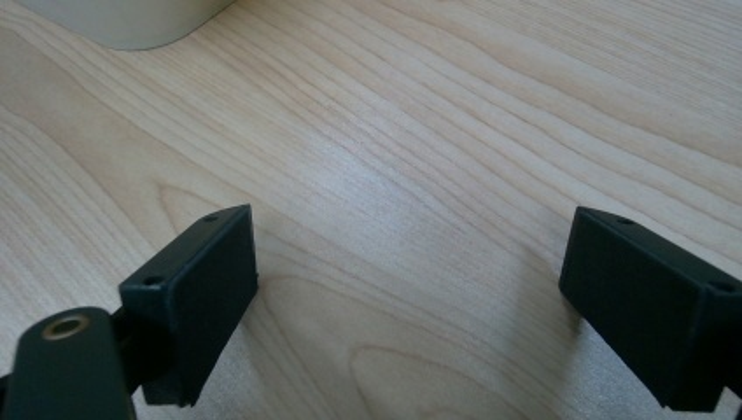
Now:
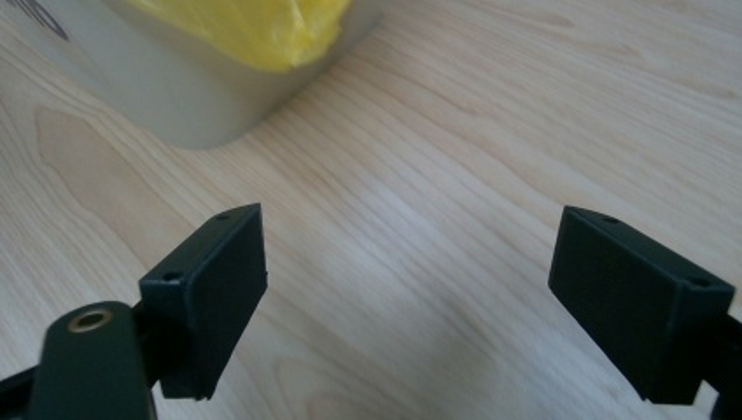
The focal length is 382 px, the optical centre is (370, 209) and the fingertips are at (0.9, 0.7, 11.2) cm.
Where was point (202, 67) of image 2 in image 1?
out of view
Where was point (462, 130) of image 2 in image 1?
[428, 15]
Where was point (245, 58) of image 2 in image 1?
out of view
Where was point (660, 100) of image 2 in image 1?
out of view
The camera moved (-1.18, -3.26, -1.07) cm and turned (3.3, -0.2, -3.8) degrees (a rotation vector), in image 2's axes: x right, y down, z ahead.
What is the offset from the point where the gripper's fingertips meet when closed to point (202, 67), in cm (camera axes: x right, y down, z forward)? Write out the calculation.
Match in image 1: out of view, so can't triangulate
Estimated depth ≈ 12.2 cm
Right of the camera = (x − centre x) × depth / focal length = (202 − 370) × 12.2 / 382 = -5.4 cm
Down from the camera = (y − centre y) × depth / focal length = (67 − 209) × 12.2 / 382 = -4.5 cm
Offset = (right, down, depth) − fingertips = (-5.4, -4.5, 12.2) − (0.9, 0.7, 11.2) = (-6.3, -5.2, 1.0) cm
Between the fingers? no
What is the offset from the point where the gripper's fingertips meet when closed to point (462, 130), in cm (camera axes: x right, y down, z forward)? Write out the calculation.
Match in image 1: (428, 15)
Lens distortion: small
With the camera's turn undone = (428, 15) rotated by (-3.3, 0.2, 3.8) degrees = (439, 46)
Disparity in y = 46 − 130 = -84 px
Pixels from centre = 46 − 209 = -163 px
Depth = (focal length × move down − pixels from centre × move ahead) / disparity = (382 × (-3.26) − (-163) × (-1.07)) / (-84) = (-1245.32 − 174.41) / (-84) = -1419.73 / (-84) = 16.9 cm
Right of the camera = (x − centre x) × depth / focal length = (462 − 370) × 16.9 / 382 = 4.1 cm
Down from the camera = (y − centre y) × depth / focal length = (130 − 209) × 16.9 / 382 = -3.5 cm
Offset = (right, down, depth) − fingertips = (4.1, -3.5, 16.9) − (0.9, 0.7, 11.2) = (3.2, -4.2, 5.7) cm
Between the fingers? no
